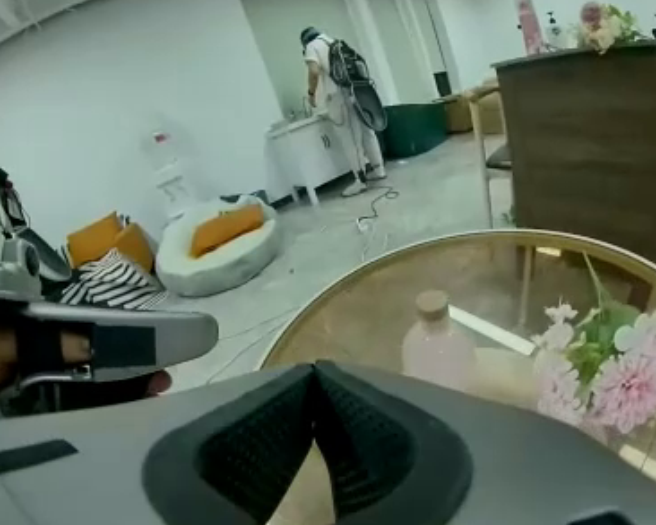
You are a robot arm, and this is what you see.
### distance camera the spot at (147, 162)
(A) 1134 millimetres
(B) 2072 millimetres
(B)

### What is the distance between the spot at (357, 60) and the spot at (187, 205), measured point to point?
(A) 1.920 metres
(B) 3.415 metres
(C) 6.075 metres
(A)

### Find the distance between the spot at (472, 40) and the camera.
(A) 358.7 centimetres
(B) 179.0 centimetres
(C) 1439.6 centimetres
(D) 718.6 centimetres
(A)

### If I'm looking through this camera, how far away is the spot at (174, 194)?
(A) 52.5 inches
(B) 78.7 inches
(B)

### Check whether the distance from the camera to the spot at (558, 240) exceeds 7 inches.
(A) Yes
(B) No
(A)

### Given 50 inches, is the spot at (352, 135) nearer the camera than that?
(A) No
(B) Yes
(A)

